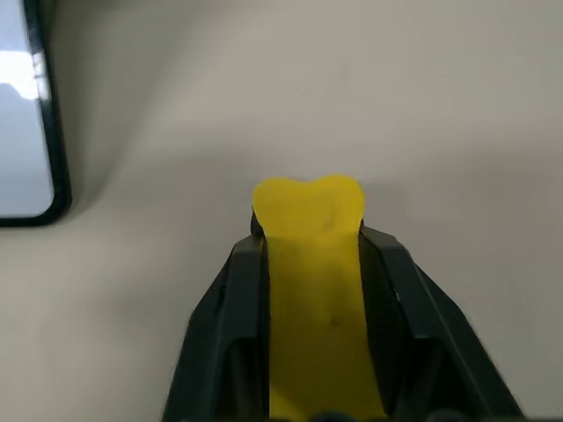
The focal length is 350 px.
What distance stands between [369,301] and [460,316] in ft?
0.068

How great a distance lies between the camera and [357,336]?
0.276 feet

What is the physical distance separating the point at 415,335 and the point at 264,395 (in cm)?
3.1

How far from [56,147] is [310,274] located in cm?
8.1

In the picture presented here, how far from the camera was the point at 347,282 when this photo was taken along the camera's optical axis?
8.8 centimetres

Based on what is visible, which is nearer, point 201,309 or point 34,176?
point 201,309

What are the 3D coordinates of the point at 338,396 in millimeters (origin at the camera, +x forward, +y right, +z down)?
(79, 14, 43)

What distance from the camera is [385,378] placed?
2.80 inches

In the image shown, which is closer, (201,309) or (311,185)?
(201,309)

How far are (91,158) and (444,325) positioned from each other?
0.349 feet

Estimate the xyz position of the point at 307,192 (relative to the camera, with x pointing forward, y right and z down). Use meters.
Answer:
(0.097, 0.008, -0.005)

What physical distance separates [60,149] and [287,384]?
9.0 centimetres

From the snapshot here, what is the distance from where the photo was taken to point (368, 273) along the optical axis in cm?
8.2

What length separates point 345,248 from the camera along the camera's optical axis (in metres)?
0.091

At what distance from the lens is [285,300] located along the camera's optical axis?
86 mm

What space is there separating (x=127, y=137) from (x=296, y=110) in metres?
0.057

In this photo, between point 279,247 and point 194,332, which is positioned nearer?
point 194,332

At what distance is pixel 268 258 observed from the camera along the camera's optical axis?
0.292ft

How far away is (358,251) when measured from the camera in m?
0.091

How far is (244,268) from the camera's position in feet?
0.238

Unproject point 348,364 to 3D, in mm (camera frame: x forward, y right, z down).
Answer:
(82, 17, 37)
